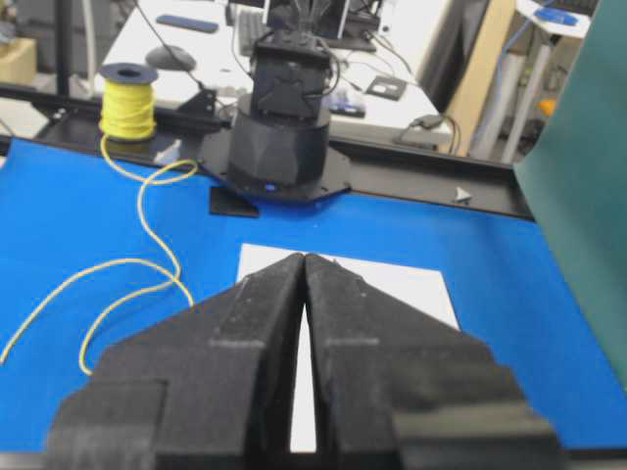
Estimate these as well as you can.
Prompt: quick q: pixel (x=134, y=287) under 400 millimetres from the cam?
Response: Nope.

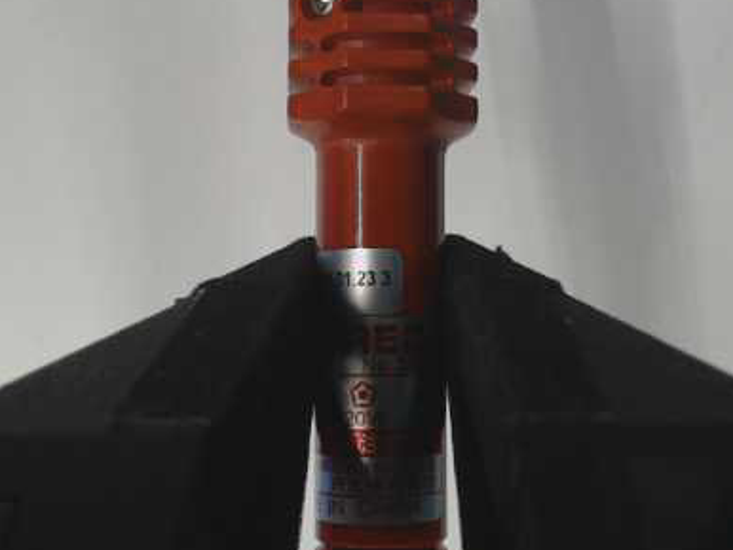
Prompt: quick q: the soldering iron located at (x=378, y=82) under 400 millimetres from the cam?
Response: Yep.

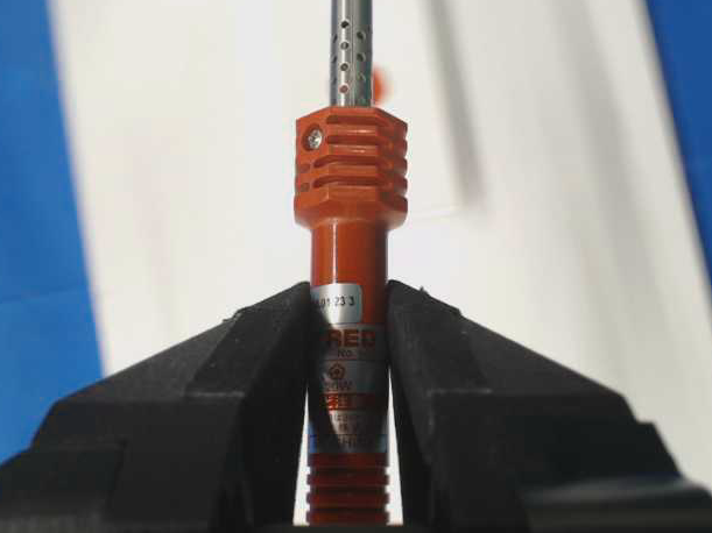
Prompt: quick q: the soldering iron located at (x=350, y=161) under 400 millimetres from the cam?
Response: Yep.

